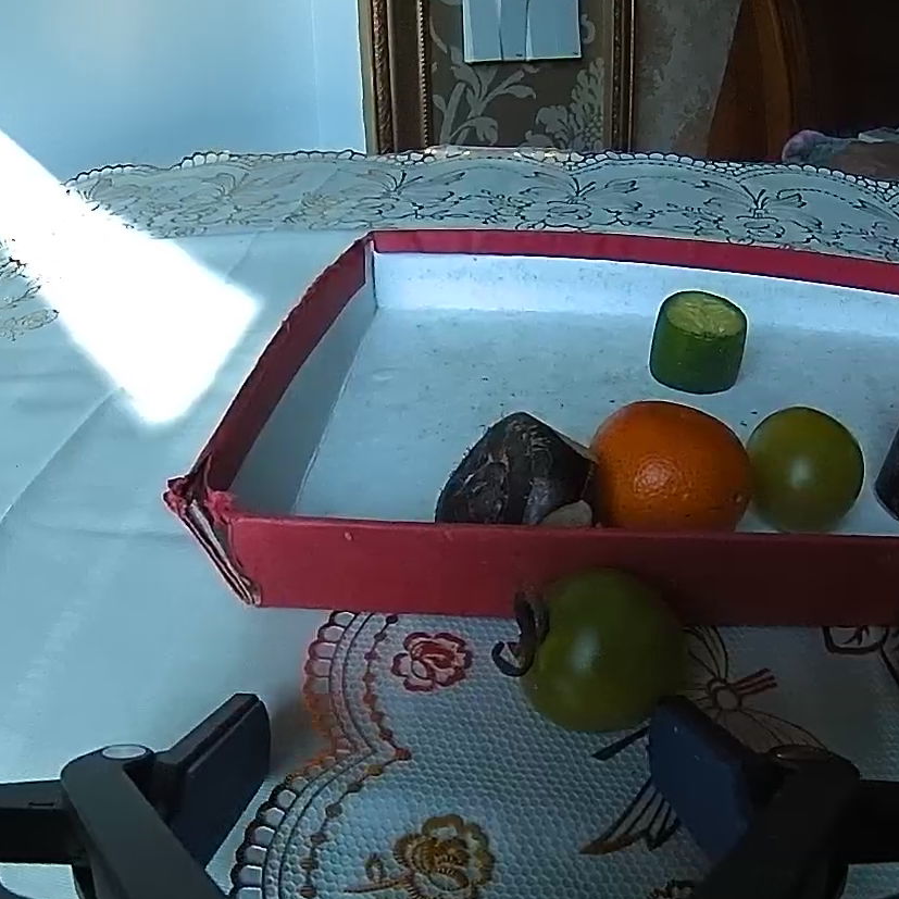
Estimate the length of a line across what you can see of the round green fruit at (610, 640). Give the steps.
Real span: about 3.2 cm
Edge pixels: (532, 705), (661, 600)
Span in pixels = sqrt((661 - 532)^2 + (705 - 600)^2) = 166 px
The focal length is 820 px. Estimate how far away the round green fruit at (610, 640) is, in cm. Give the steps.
Distance = focal length * real span / span in pixels = 820 * 3.2 / 166 = 15.8 cm
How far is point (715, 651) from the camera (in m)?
0.181
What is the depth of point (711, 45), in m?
1.071
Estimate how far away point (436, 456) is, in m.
0.246
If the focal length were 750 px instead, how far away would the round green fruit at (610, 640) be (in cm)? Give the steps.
Distance = focal length * real span / span in pixels = 750 * 3.2 / 166 = 14.5 cm
